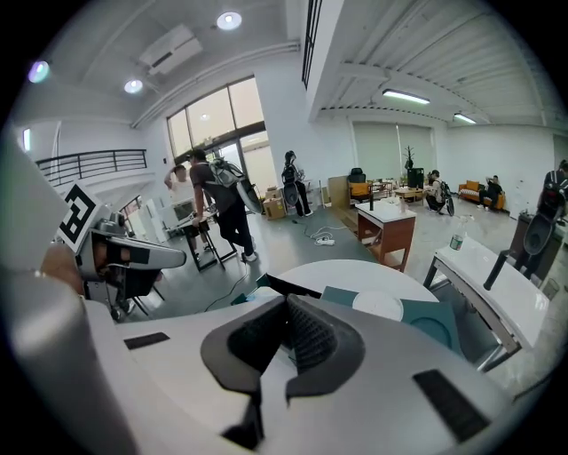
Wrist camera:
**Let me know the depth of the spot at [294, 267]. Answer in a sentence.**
Measured from the camera, the spot at [294, 267] is 5.2ft away.

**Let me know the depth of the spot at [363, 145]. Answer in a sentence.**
Measured from the camera, the spot at [363, 145] is 11.4ft away.

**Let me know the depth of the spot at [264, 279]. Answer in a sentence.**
Measured from the camera, the spot at [264, 279] is 1.2ft away.

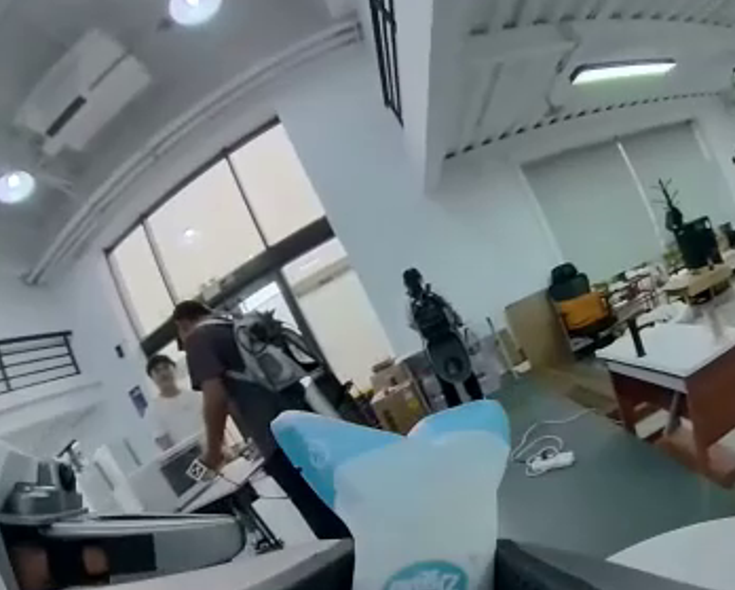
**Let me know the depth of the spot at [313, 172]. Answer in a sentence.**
Measured from the camera, the spot at [313, 172] is 15.0ft away.

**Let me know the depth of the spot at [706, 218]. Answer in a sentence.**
Measured from the camera, the spot at [706, 218] is 10.4ft away.

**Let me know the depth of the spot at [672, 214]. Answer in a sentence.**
Measured from the camera, the spot at [672, 214] is 11.0ft away.

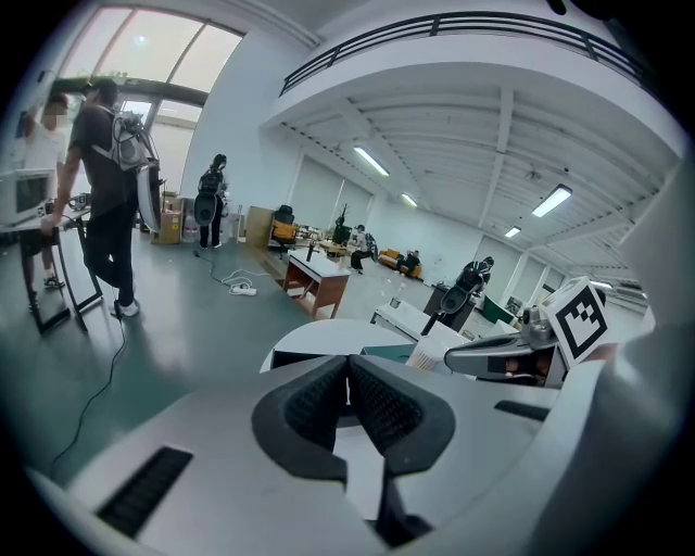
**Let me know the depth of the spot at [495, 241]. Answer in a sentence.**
Measured from the camera, the spot at [495, 241] is 14.2ft away.

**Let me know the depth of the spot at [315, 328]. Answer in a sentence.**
Measured from the camera, the spot at [315, 328] is 1.5ft away.

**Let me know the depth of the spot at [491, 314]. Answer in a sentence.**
Measured from the camera, the spot at [491, 314] is 14.6ft away.

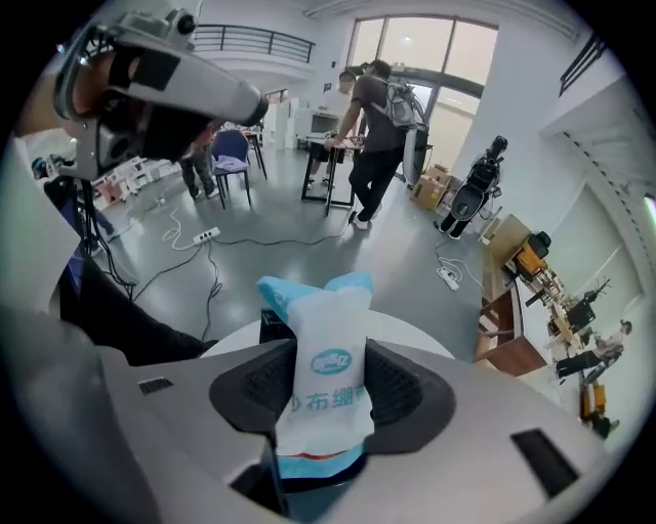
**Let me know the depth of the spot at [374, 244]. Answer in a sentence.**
Measured from the camera, the spot at [374, 244] is 5.2ft away.

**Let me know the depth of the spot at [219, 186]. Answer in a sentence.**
Measured from the camera, the spot at [219, 186] is 4.7ft away.

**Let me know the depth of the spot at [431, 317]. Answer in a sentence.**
Measured from the camera, the spot at [431, 317] is 3.6ft away.

